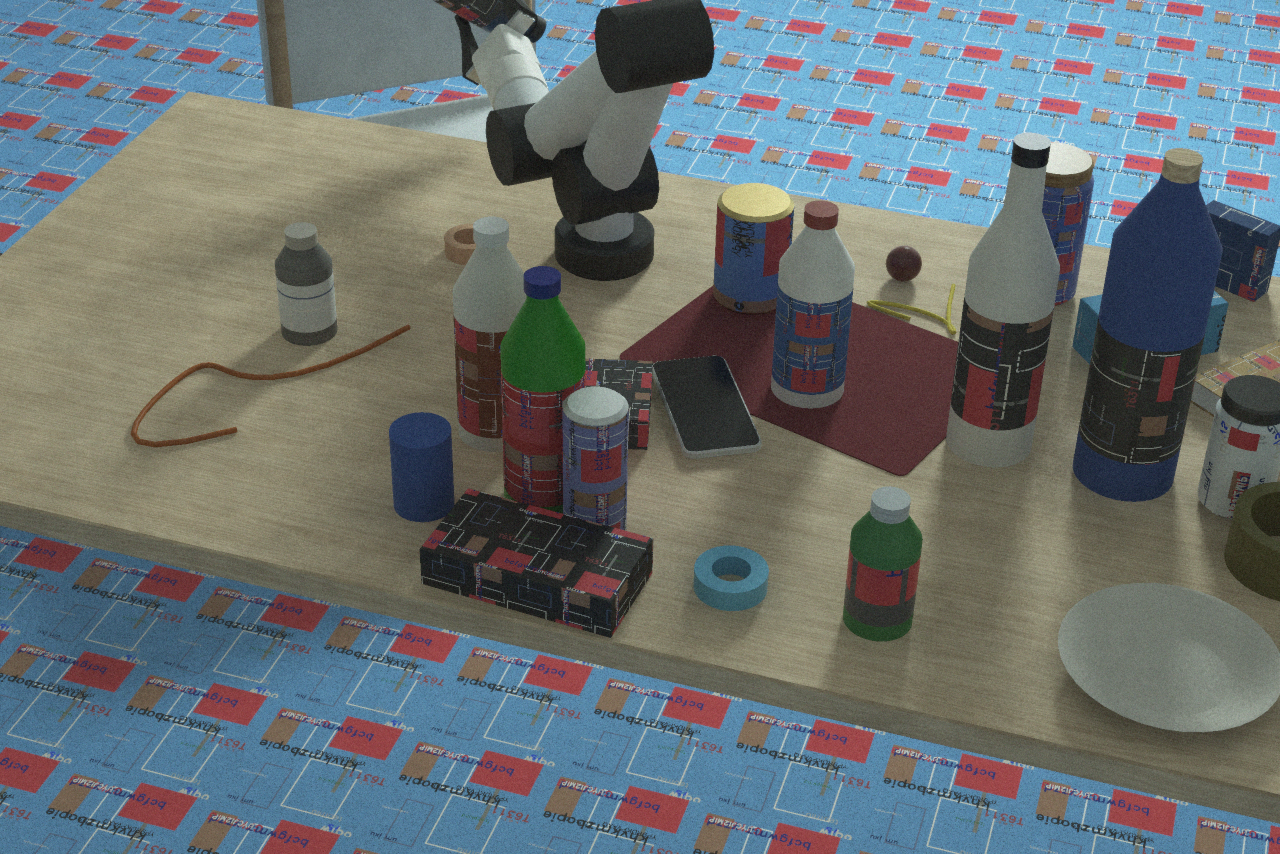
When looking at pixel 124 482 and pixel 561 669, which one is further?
pixel 561 669

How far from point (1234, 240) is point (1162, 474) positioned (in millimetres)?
374

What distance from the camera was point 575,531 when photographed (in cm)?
165.2

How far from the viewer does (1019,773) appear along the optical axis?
262.3 centimetres

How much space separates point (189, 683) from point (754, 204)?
1198 mm

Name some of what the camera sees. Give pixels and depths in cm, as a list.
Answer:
- plate (1170, 657): 159.1 cm
- phone (705, 407): 184.7 cm

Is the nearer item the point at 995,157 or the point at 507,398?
the point at 507,398

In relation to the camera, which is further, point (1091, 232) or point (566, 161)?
point (1091, 232)

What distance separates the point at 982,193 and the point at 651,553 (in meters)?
2.382

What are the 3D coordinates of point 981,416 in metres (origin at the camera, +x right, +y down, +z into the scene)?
(0.296, -0.009, 1.768)

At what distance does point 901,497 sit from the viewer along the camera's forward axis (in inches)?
61.38

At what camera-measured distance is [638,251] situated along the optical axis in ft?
6.670

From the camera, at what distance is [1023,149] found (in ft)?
5.387

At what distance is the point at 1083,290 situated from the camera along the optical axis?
204.4 cm

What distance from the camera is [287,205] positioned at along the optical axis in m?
2.155

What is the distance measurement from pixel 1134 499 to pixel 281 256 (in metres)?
0.805

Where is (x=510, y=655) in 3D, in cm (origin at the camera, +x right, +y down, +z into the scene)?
(-17.7, 31.3, 278.9)

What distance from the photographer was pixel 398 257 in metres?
2.072
